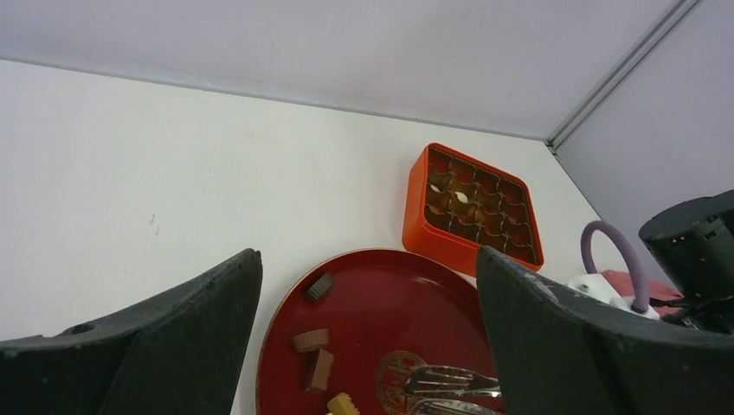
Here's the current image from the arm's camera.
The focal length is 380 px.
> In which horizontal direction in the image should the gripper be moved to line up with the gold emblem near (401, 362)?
Right
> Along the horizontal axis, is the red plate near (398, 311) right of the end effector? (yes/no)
Yes
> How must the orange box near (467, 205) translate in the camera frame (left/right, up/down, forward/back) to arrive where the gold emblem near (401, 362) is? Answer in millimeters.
108 millimetres left, 166 millimetres down, 152 millimetres back
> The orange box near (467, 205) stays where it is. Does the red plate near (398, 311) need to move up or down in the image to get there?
Up
